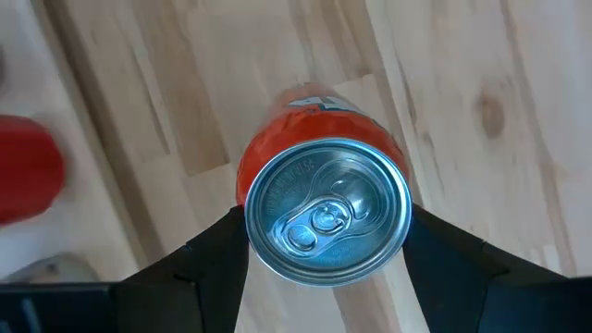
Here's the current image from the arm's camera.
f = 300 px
1. What width must the gripper clear to close on the can at <324, 195>? I need it in mm. Just the number.
60
2. Along the viewing direction, how far away is the can at <324, 195>? I need it in mm. Just the number.
94
